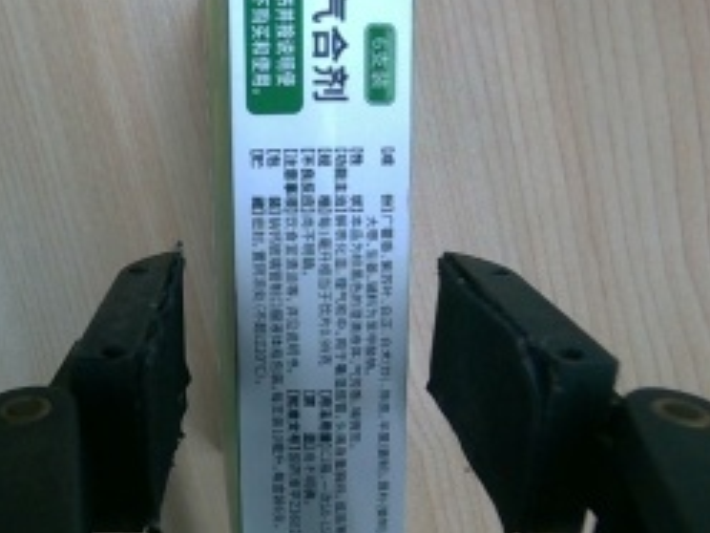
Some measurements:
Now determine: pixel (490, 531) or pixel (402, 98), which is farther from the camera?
pixel (490, 531)
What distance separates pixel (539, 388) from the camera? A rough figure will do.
8 centimetres
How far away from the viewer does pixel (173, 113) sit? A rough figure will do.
17 centimetres
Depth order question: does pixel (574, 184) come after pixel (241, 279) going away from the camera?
yes
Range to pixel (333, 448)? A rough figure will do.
10 centimetres
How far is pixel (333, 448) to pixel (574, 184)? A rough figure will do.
14 centimetres
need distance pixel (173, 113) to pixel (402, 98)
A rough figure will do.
10 centimetres
